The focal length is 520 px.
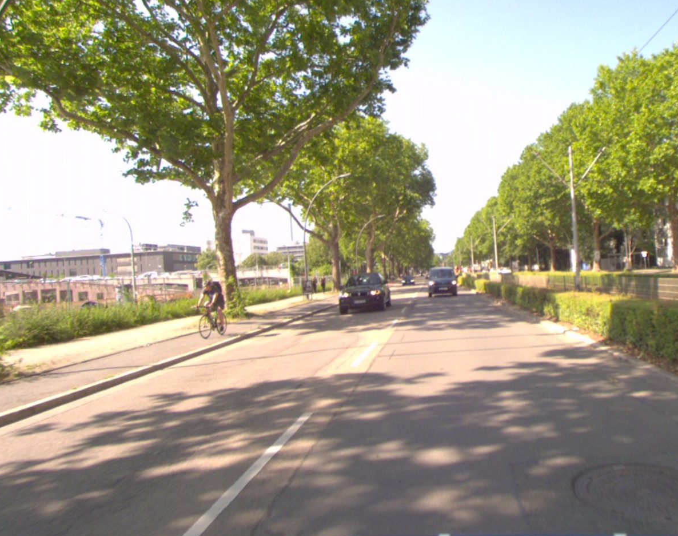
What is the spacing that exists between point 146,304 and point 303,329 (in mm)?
8865

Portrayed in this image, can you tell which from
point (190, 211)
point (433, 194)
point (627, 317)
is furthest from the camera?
point (433, 194)

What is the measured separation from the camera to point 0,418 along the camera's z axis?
830 centimetres

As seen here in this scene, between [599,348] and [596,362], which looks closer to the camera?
[596,362]

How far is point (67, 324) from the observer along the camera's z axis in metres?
18.3

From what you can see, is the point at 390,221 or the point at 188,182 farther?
the point at 390,221

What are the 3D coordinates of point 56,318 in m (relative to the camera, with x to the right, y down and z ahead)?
(-8.15, 1.55, 17.73)

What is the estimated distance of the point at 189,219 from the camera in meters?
23.6

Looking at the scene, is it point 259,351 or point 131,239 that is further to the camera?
point 131,239

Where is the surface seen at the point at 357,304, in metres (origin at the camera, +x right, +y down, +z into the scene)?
(0.97, 1.54, 22.21)

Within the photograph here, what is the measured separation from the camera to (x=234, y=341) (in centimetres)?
1560

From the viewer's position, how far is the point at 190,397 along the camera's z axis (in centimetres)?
875

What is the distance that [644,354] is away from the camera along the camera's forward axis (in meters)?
7.17

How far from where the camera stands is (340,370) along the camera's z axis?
9434 mm

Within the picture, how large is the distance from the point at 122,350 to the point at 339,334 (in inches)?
221

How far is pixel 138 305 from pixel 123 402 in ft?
52.0

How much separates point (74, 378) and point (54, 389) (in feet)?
3.34

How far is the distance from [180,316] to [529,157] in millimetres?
56164

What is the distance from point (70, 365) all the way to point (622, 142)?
1554 inches

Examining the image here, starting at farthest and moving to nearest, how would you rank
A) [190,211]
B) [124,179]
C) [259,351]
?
[190,211] → [124,179] → [259,351]

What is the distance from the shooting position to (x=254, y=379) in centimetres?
966

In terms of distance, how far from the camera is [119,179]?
63.0 ft

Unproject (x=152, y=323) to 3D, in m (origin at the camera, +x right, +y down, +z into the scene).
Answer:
(-6.99, 2.22, 22.50)
